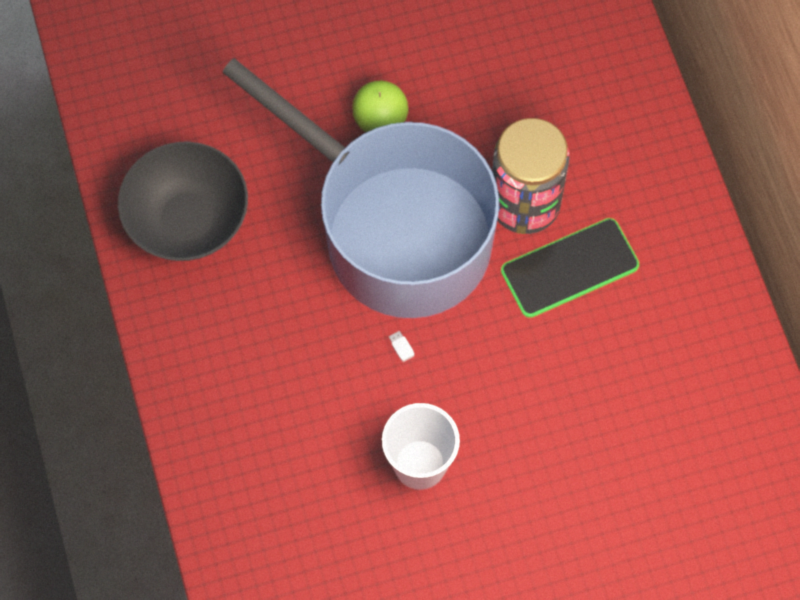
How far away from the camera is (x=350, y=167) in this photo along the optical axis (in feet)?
7.298

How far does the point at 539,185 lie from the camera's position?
7.028 feet

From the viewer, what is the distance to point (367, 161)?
7.367ft

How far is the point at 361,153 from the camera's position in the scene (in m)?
2.217

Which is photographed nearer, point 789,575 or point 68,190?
point 789,575

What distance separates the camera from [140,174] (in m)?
2.256

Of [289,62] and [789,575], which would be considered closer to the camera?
[789,575]

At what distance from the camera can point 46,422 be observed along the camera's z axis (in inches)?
122.26

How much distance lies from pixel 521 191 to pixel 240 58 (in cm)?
42.7

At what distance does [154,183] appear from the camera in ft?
7.457

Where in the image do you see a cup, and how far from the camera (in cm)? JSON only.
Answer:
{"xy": [420, 444], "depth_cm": 216.9}

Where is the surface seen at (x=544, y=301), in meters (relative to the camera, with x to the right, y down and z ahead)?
(0.169, 0.002, 2.227)

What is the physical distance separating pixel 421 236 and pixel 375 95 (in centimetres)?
17.6

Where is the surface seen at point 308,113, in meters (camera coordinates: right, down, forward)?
(-0.111, -0.227, 2.325)

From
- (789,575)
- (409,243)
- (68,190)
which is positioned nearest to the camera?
(789,575)

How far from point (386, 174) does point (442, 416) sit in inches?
13.70

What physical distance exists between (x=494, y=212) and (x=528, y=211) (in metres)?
0.046

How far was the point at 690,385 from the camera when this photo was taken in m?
2.198

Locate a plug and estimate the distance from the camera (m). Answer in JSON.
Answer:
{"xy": [401, 346], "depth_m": 2.207}
